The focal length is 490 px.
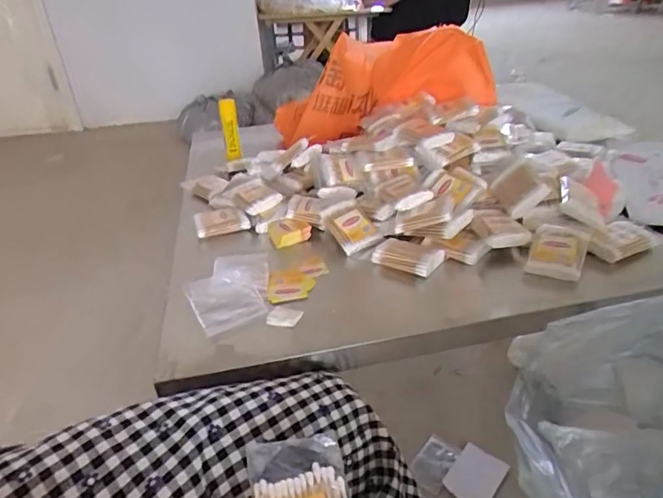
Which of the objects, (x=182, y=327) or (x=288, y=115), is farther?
(x=288, y=115)

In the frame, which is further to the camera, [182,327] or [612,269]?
[612,269]

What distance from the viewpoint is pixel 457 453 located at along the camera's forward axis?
90.2cm

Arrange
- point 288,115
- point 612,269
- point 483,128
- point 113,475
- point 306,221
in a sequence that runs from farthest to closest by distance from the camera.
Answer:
point 288,115
point 483,128
point 306,221
point 612,269
point 113,475

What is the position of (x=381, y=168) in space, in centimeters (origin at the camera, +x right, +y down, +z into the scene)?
(7.2, -11.7, 70.9)

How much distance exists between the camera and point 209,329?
504 millimetres

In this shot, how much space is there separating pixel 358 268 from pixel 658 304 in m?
0.321

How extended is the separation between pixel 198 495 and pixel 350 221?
1.251 feet

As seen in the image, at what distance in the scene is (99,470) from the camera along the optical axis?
12.99 inches

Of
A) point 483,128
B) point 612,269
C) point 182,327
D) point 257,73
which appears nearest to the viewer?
point 182,327

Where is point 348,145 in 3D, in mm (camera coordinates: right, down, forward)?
(27, -158, 753)

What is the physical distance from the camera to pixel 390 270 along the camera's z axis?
592 millimetres

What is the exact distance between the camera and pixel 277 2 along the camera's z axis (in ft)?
8.112

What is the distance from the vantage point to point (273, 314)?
20.33 inches

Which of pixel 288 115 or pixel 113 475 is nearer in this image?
pixel 113 475

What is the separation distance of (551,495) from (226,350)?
0.314m

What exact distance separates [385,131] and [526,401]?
47.9 cm

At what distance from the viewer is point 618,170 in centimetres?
79.4

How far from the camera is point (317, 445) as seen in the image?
357 millimetres

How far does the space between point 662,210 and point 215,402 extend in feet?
2.072

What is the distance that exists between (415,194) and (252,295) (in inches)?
9.90

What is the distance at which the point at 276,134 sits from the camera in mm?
1085

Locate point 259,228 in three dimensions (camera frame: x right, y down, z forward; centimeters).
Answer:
(-10.1, -2.9, 69.4)
